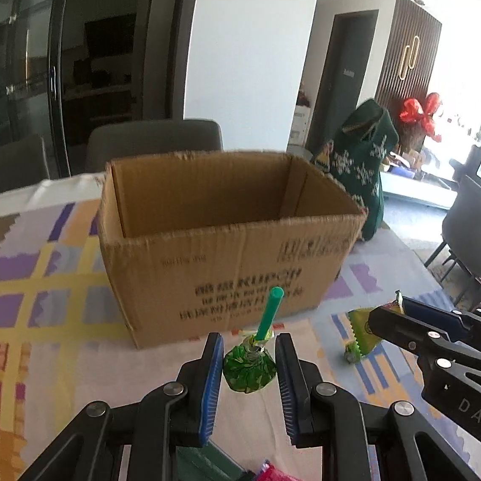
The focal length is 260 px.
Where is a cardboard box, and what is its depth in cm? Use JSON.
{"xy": [199, 234], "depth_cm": 16.8}
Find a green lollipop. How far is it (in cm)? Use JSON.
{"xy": [248, 364], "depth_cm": 11.0}
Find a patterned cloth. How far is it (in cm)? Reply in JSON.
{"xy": [41, 345], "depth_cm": 22.6}
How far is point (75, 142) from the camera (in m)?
2.422
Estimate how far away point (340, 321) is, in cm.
31.9
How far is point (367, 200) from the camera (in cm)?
39.2
